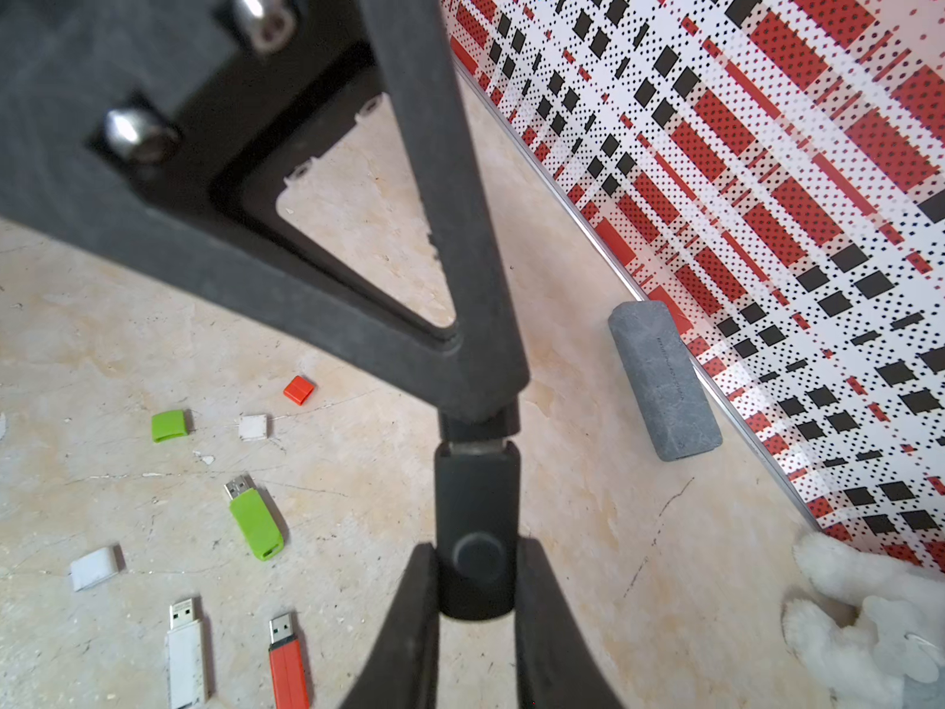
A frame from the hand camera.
To grasp the black usb drive, the gripper must open about 18 mm.
In the real world, the longest dimension of the black usb drive is about 40 mm.
The photo places the black usb drive at a depth of 86 mm.
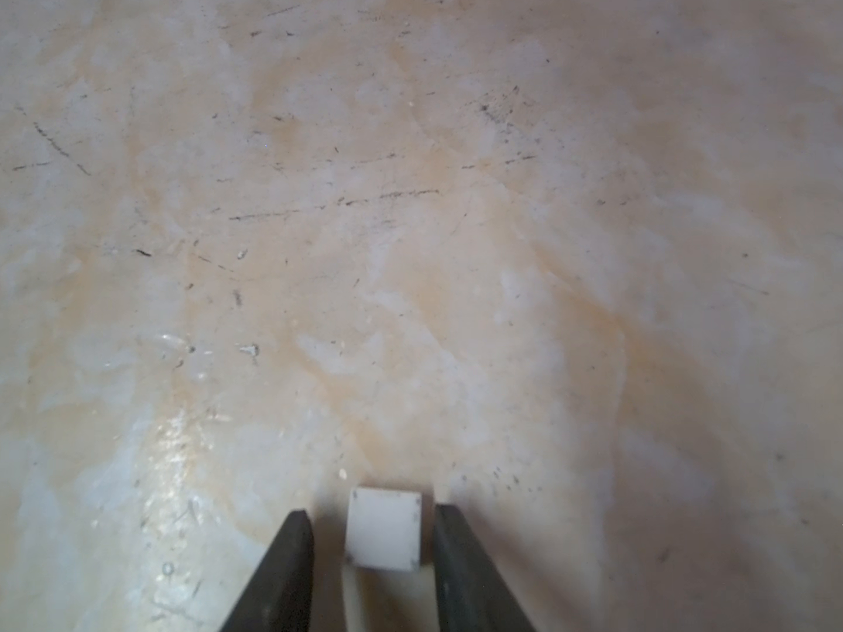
To grasp the white usb cover, the gripper must open about 19 mm.
The photo places the white usb cover at a depth of 97 mm.
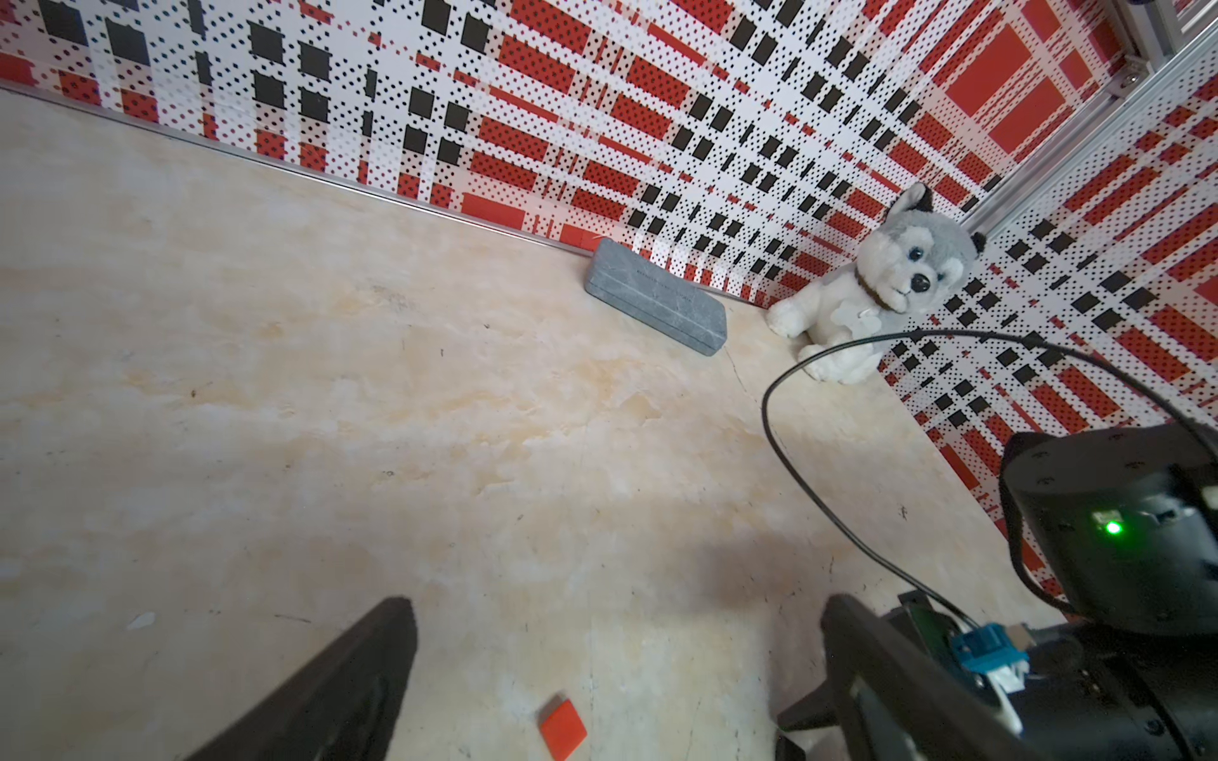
The photo places the plush husky at a depth of 504 mm.
